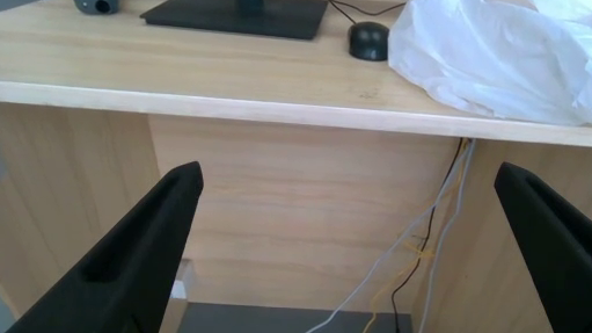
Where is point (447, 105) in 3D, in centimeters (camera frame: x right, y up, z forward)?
(14.2, 5.7, 35.1)

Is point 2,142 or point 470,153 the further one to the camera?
point 470,153

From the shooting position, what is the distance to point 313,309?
119.7 cm

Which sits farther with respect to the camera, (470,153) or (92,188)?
(470,153)

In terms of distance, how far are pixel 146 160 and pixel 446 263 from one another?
0.763m

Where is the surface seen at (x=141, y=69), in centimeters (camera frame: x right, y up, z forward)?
(-15.9, 10.0, 41.0)

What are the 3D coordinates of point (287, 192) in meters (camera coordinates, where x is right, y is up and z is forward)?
(-0.021, -0.067, 0.965)

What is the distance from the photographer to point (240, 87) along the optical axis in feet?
1.250

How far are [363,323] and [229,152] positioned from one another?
0.677 meters

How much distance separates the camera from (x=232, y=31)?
516 millimetres

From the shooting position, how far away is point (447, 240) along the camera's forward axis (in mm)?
918

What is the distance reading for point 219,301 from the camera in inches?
48.37

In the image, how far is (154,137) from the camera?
0.910 metres

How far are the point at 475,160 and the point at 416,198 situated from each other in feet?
0.620

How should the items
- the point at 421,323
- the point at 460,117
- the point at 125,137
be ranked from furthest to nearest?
the point at 421,323, the point at 125,137, the point at 460,117

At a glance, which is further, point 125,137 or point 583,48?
point 125,137

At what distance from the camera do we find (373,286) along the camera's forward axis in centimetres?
112.3

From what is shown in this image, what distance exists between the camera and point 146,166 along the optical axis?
0.893 meters

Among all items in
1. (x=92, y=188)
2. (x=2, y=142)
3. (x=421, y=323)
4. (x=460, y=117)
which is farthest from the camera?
(x=421, y=323)

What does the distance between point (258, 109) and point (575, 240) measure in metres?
0.300

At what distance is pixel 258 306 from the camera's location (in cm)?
119.6

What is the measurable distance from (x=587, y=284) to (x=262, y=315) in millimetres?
1190

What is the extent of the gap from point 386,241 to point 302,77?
2.390 ft
